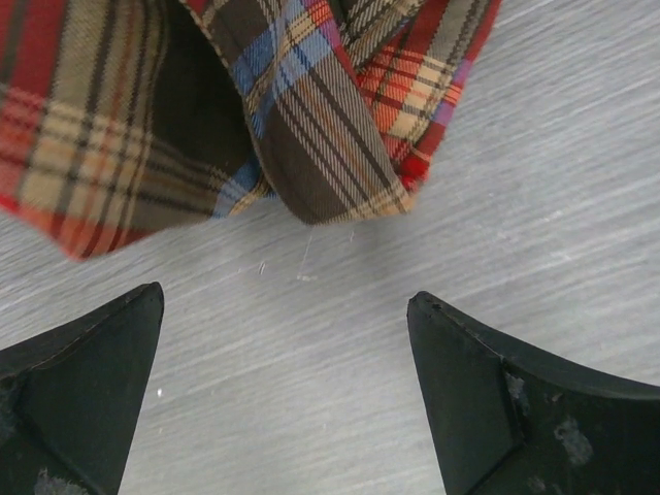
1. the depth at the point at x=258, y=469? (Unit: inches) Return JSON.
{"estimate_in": 8.8}
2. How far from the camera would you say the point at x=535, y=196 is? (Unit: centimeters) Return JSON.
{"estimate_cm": 17.1}
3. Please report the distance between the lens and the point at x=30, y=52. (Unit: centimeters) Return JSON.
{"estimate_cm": 8.9}
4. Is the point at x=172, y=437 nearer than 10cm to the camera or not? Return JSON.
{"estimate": false}
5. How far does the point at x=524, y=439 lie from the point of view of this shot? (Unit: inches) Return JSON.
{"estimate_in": 3.1}
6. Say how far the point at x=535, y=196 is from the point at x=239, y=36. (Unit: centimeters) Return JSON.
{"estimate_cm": 12.2}
